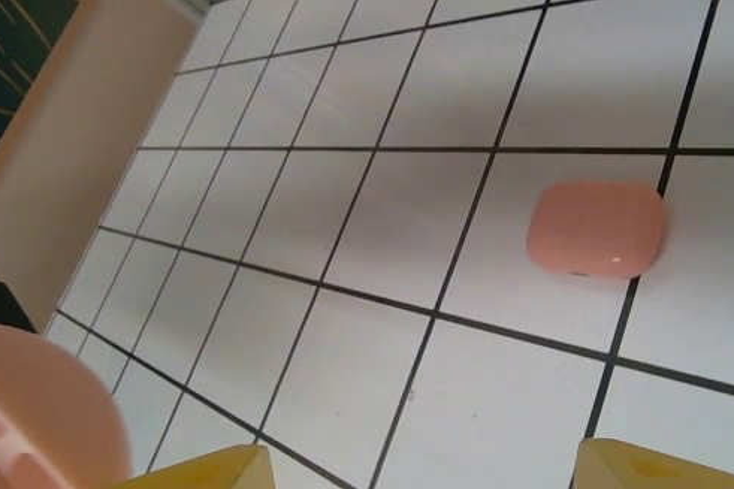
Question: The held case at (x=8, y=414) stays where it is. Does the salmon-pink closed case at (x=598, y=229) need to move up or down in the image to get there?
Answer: down

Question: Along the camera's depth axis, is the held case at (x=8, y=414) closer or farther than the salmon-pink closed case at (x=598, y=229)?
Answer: closer

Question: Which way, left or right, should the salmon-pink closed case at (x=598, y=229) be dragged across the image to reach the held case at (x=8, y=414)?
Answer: left

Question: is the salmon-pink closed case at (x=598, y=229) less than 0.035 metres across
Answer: no

